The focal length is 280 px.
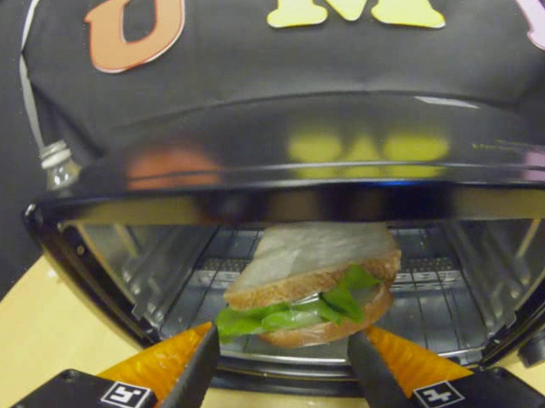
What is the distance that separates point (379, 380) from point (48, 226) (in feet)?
0.613

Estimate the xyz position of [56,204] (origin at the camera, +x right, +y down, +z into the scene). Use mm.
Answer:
(-112, -3, 107)

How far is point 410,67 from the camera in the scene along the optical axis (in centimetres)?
40.1

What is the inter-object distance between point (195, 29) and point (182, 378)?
62.6cm

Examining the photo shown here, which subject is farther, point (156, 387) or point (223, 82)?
point (223, 82)

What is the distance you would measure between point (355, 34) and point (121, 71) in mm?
489

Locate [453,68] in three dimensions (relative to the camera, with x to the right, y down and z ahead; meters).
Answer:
(0.344, -0.307, 0.369)

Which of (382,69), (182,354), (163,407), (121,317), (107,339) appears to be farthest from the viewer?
(382,69)

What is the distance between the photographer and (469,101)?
0.390 metres

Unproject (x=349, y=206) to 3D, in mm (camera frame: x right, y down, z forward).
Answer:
(25, 1, 84)

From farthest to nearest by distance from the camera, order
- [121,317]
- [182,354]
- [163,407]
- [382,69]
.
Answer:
[382,69], [121,317], [182,354], [163,407]

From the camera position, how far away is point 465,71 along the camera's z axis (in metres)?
0.363

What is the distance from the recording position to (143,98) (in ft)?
1.632

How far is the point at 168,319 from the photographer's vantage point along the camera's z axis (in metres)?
0.188

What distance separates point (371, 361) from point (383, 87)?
50.2 centimetres

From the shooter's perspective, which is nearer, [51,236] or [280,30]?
[51,236]

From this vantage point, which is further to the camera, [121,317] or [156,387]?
[121,317]

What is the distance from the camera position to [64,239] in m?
0.117

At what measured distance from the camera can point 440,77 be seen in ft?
1.276

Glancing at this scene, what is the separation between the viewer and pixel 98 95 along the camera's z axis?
0.471 metres

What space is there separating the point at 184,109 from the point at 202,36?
19.0 centimetres

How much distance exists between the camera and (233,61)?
47.0 centimetres

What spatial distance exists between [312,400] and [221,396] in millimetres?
75
